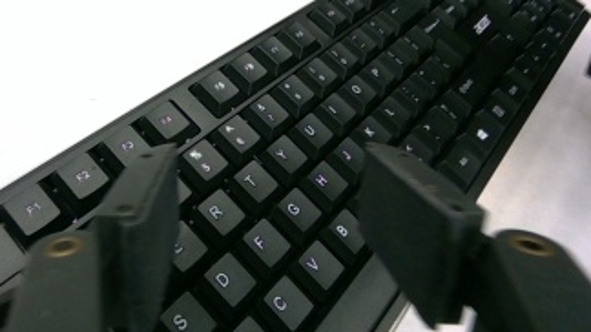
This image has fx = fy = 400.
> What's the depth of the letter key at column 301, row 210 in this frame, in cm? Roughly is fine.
The depth is 15 centimetres.
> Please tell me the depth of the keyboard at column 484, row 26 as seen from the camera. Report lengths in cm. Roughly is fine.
It's 25 centimetres away.
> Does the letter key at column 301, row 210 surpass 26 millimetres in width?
Nope
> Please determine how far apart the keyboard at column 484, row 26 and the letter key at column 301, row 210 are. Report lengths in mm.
Somewhere around 195 millimetres.
